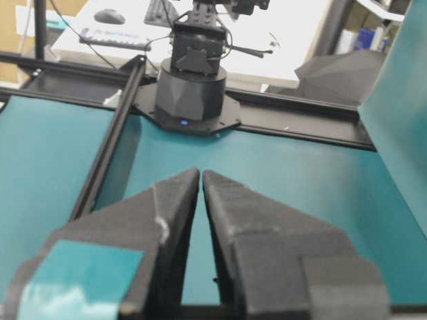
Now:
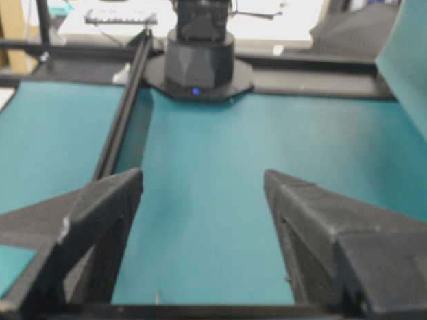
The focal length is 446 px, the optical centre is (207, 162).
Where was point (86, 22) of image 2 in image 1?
[81, 40]
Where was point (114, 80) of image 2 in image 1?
[105, 103]
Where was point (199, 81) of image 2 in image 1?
[188, 113]
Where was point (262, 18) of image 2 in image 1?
[252, 55]
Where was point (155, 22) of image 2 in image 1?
[149, 48]
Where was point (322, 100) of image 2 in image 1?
[305, 142]
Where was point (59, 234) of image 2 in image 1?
on the gripper
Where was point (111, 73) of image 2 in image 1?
[102, 96]
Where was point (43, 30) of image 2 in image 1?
[38, 46]
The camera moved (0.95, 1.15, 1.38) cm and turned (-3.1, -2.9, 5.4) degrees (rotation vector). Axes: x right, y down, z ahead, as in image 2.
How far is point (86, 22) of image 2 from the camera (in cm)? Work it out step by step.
In image 1: (81, 40)
Lens distortion: small
With the camera's turn undone = (81, 40) rotated by (3.1, 2.9, -5.4) degrees = (91, 27)
Shift in x = 91 - 86 = 5 px, too small to triangulate
Estimated depth: about 132.2 cm
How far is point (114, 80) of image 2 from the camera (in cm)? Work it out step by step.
In image 1: (105, 103)
Lens distortion: small
With the camera's turn undone = (105, 103) rotated by (3.1, 2.9, -5.4) degrees = (122, 88)
Shift in x = 122 - 114 = 8 px, too small to triangulate
Estimated depth: about 81.4 cm
